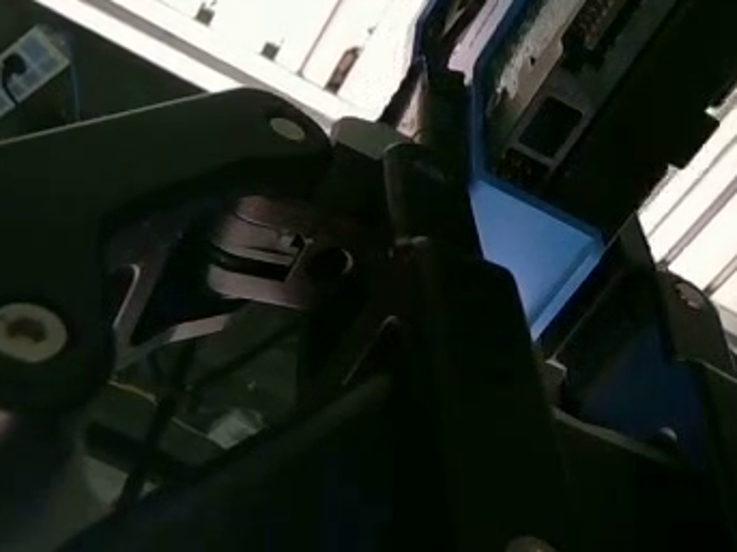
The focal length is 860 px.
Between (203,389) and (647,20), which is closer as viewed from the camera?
(647,20)

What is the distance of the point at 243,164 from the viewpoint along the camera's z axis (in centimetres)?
10.0

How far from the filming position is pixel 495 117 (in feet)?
0.431

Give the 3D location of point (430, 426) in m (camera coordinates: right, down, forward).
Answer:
(0.005, 0.013, 0.074)

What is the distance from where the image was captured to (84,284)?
0.076 meters

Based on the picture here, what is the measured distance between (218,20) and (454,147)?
38.3 cm

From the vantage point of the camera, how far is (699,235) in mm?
524

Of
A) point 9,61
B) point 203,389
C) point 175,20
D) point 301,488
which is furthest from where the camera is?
point 203,389

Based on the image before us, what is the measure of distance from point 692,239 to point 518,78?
439mm

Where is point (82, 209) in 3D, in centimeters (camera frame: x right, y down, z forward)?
(-2.7, -0.6, 8.4)

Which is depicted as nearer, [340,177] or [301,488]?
[301,488]

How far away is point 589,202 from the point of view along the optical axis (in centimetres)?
12.2

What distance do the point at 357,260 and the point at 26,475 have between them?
0.170ft

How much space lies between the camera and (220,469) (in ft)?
0.232

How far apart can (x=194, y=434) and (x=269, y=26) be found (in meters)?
1.487

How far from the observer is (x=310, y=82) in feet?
1.612

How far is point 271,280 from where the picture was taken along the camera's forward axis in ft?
0.363

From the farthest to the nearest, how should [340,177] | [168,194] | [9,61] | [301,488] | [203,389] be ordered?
[203,389]
[9,61]
[340,177]
[168,194]
[301,488]

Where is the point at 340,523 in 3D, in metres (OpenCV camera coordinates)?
(-0.002, 0.020, 0.070)

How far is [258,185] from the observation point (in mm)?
103

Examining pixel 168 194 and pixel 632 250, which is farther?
pixel 632 250

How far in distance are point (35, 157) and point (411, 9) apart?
1.310 feet

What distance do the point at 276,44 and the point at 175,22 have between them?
0.056 meters
